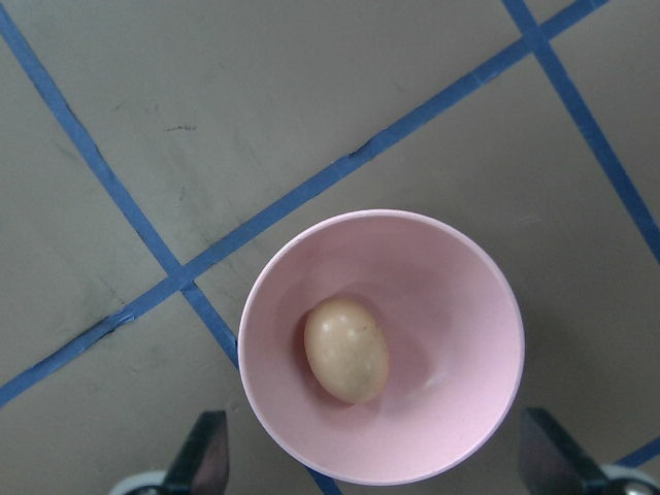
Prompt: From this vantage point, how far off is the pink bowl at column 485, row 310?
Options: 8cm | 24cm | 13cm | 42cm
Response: 24cm

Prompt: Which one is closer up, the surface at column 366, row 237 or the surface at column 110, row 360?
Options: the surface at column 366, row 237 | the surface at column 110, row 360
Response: the surface at column 366, row 237

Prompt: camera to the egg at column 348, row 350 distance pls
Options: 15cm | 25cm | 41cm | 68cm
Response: 25cm

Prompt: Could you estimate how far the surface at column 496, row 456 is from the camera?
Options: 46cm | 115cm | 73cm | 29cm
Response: 29cm

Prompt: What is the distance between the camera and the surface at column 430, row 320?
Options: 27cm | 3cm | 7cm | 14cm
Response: 27cm

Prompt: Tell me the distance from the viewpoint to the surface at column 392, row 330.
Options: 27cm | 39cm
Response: 27cm

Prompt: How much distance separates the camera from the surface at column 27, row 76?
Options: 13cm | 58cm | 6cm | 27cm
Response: 27cm

